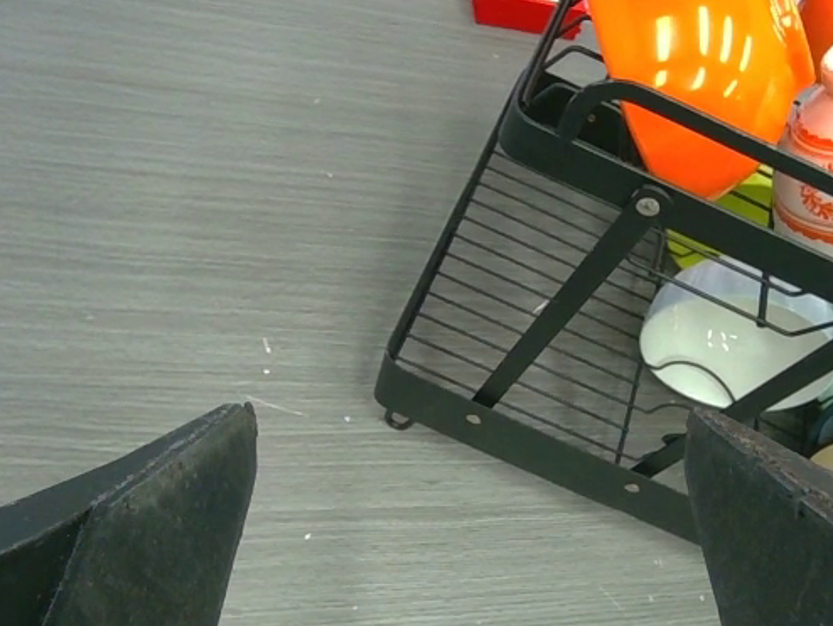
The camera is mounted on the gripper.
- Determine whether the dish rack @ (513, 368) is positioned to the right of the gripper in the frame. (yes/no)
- Yes.
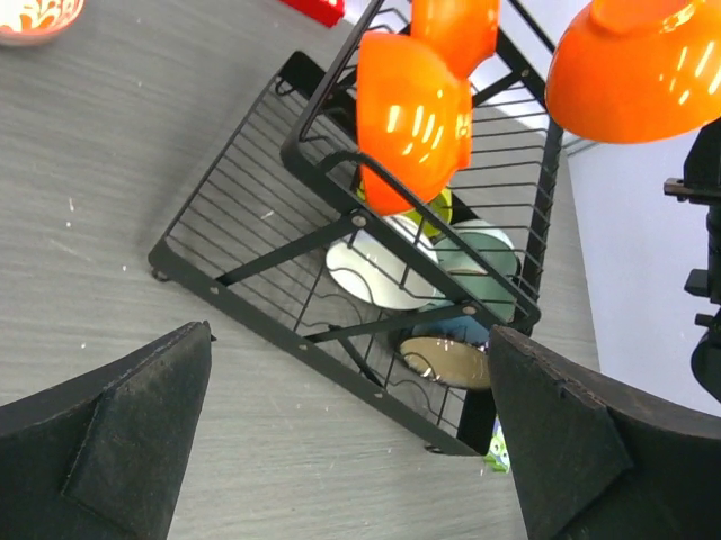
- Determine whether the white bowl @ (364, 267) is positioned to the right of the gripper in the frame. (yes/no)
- Yes.
